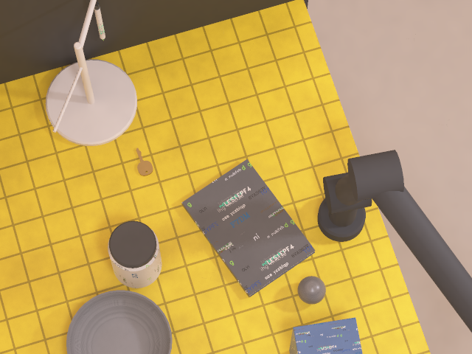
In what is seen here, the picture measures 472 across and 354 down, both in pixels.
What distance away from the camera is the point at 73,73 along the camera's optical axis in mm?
2597

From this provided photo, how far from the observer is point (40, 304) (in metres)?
2.482

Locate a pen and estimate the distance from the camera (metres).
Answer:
[99,21], 2.469 metres

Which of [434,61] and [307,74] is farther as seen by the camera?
[434,61]

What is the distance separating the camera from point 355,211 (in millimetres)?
2428

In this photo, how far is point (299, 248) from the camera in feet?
8.200

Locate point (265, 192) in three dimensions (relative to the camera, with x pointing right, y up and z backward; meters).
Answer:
(0.049, -0.026, -2.530)

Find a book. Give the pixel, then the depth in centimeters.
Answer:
(248, 228), 251.0 centimeters

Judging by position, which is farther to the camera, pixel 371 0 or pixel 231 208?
pixel 371 0

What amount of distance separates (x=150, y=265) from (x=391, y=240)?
3.811ft

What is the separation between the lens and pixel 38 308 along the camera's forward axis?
2.480 m

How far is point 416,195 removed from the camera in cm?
347.9

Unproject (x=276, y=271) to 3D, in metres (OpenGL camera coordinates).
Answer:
(0.066, -0.156, -2.487)

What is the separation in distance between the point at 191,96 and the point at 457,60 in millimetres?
1164

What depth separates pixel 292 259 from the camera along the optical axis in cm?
249.4

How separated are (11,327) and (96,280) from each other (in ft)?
0.514

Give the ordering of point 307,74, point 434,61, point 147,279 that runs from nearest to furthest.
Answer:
point 147,279
point 307,74
point 434,61

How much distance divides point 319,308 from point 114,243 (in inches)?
14.21

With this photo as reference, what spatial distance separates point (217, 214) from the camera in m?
2.518
